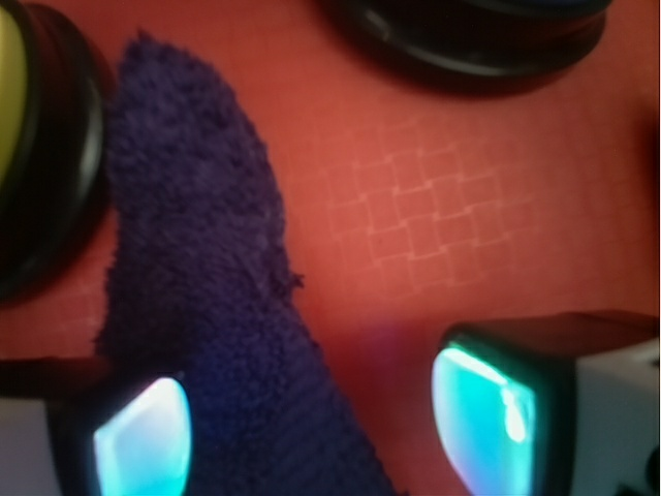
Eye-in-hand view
Is the gap between the camera and the spot at pixel (x=459, y=23) smaller than 0.09 m? -> Yep.
Along the viewing direction, how far away is the spot at pixel (x=274, y=67)? Answer in a sentence. -> In this image, the depth of the spot at pixel (x=274, y=67) is roughly 0.085 m.
Is the gap between the camera and the spot at pixel (x=540, y=231) smaller than 0.04 m? -> Nope.
Let me know the depth of the spot at pixel (x=414, y=111). Answer in a sentence. -> Relative to the camera, the spot at pixel (x=414, y=111) sits at a depth of 0.085 m.
How far does the spot at pixel (x=357, y=311) lie from the point of view of this shot? Answer in a sentence. -> Judging by eye, the spot at pixel (x=357, y=311) is 0.080 m from the camera.
Checking: how far is the spot at pixel (x=540, y=231) from the spot at pixel (x=459, y=23)? Answer in a sentence. -> The segment joining the spot at pixel (x=540, y=231) and the spot at pixel (x=459, y=23) has a length of 0.052 m.
